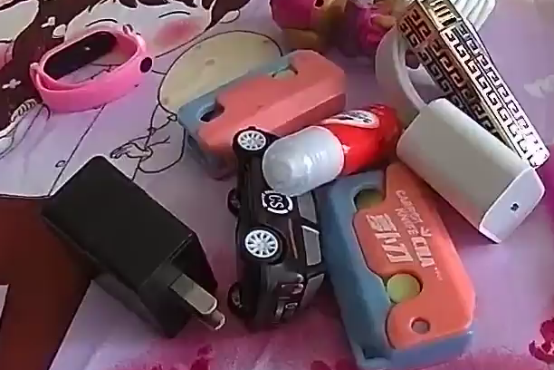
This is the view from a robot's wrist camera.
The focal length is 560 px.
Q: Suppose the wrist-camera picture is spun 180 degrees. Of the white charger or the toy car, which ends up closer to the image's top? Return JSON.
A: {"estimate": "the toy car"}
Q: Counting pixel columns from the left edge, does the black plug come after the middle column? Return JSON.
A: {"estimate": "no"}
Q: With two side-by-side cameras at this spot, which would have the bigger pixel offset between views: the white charger or the pink watch? Return JSON.
A: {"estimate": "the white charger"}
Q: Is it wrong to say the black plug isn't to the right of the white charger? Return JSON.
A: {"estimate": "no"}
Q: Between saying the orange case at x=401, y=261 is on the photo's right and saying it is on the photo's left, which is accurate, the first or the second? Return JSON.
A: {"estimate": "the first"}
Q: Suppose you skip the toy car except when it is nearer the camera than the pink watch. Do you skip the toy car? Return JSON.
A: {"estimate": "no"}
